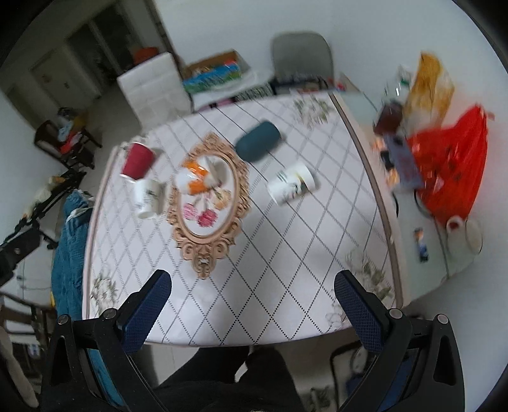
Would the dark teal cup at 258,142 be too wide for fingers opened to 50 millimeters? Format: JSON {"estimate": true}
Relative to the red cup at 137,160, which way is the dark teal cup at 258,142 in the photo: right or left? Format: JSON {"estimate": "right"}
Toward the red cup at 137,160: must the white printed cup at 290,185 shift left or right in the frame? Format: JSON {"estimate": "left"}
